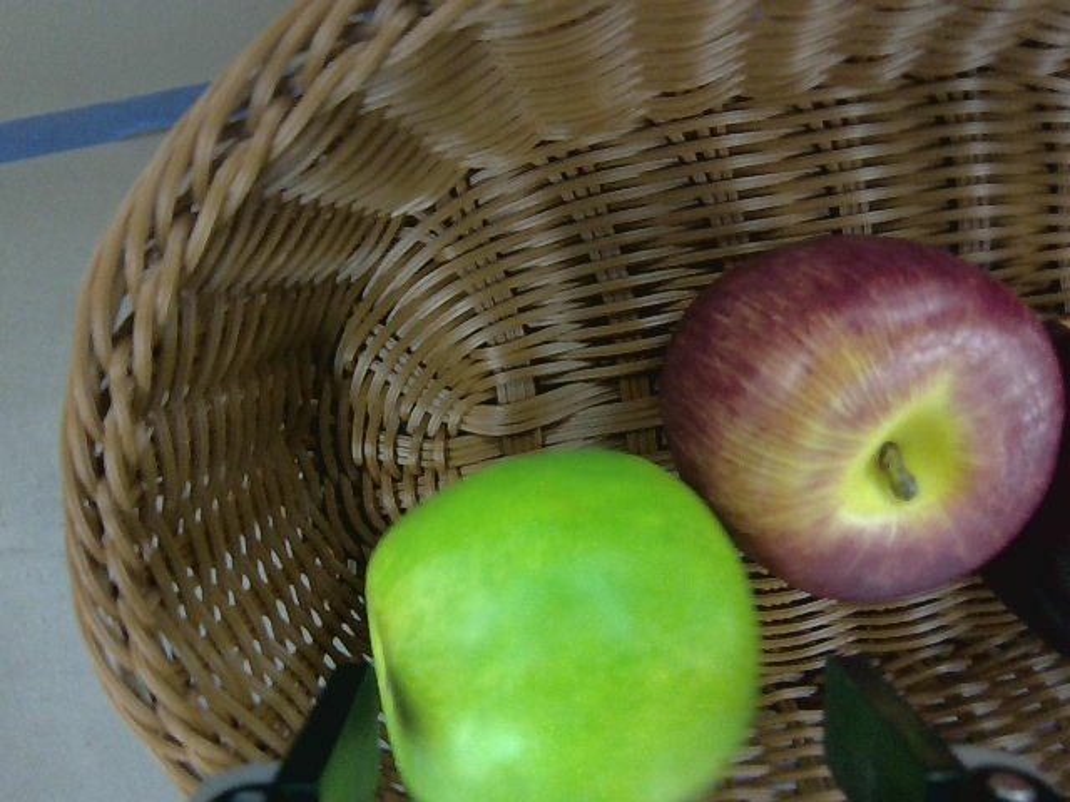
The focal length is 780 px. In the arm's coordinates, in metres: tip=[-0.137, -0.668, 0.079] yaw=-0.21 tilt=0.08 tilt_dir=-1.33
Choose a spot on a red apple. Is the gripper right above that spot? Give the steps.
Red apple: pixel (863, 388)
Where the gripper would land: (595, 680)
Offset right in the image ≈ 0.050 m
Offset up in the image ≈ 0.061 m
Image right, in the arm's axes = (cos(yaw), sin(yaw)) = (cos(-0.21), sin(-0.21)) = (0.978, -0.208)
Image up, in the arm's axes = (-sin(yaw), cos(yaw)) = (0.208, 0.978)
Move = offset right × image right + offset up × image up = 0.050 × (0.978, -0.208) + 0.061 × (0.208, 0.978) = (0.062, 0.049) m
New position = tip + move = (-0.137, -0.668) + (0.062, 0.049) = (-0.075, -0.619) m
Distance to move = √(0.062² + 0.049²) = 0.079 m
Lined up (within 0.02 m)? 0.079 ≥ 0.02, so no
